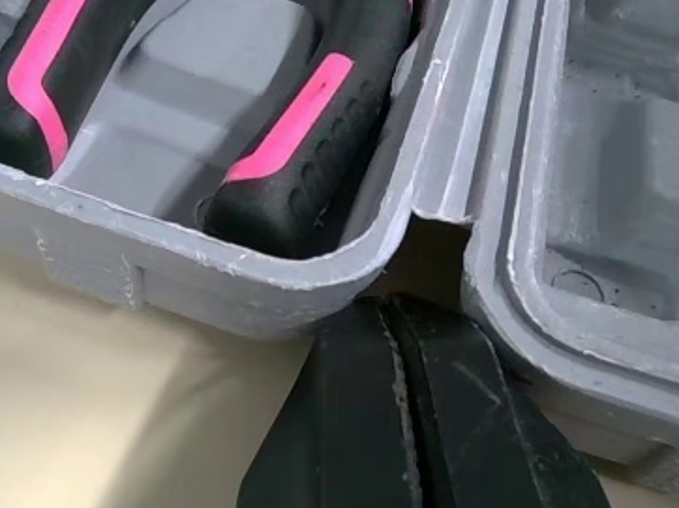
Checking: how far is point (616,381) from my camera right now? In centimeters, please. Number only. 7.8
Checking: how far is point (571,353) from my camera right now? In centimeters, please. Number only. 7.8
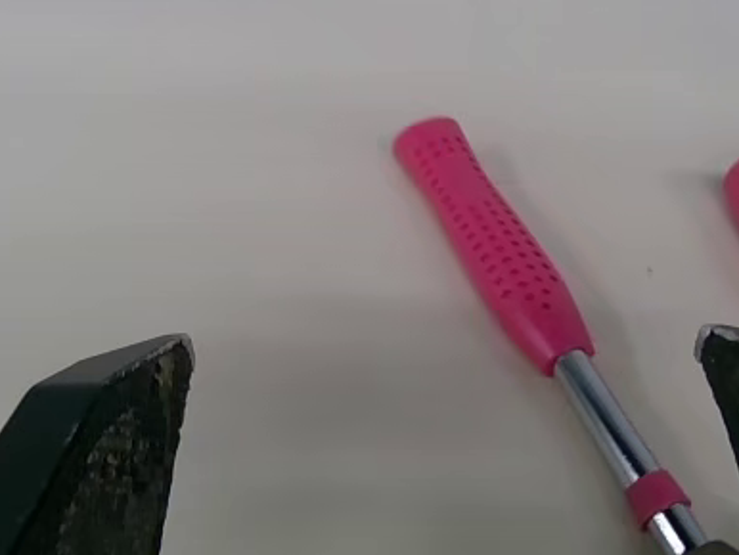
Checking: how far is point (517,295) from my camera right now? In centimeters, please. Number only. 19.3
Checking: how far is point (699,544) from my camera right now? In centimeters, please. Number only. 14.6
